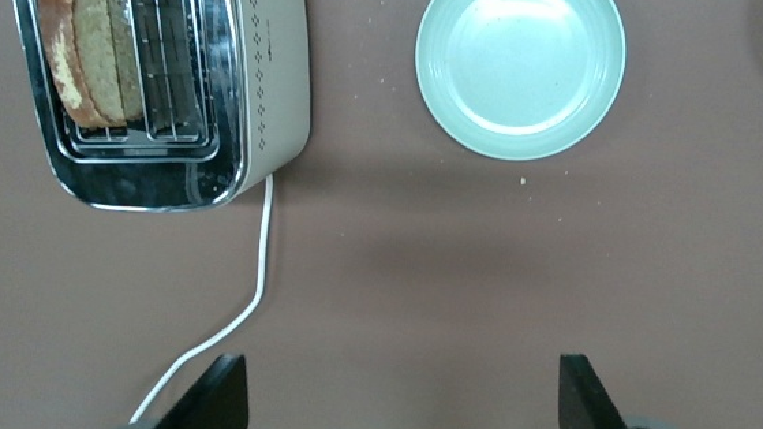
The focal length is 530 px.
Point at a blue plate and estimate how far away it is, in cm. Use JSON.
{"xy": [520, 43], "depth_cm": 51.6}
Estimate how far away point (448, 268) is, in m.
0.580
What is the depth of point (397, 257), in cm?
58.0
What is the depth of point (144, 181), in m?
0.380
